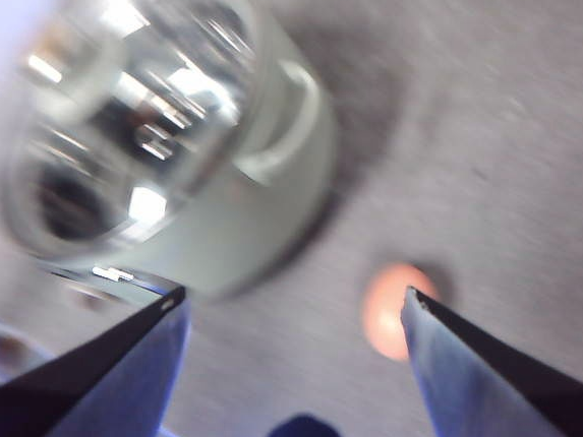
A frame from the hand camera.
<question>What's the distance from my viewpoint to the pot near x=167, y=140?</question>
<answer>About 41.5 centimetres from the camera.</answer>
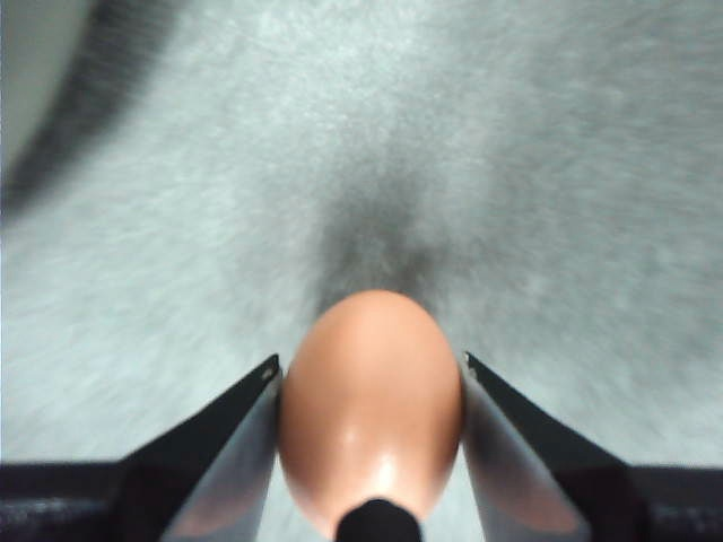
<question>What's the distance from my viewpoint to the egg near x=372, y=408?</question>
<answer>About 9.7 centimetres from the camera.</answer>
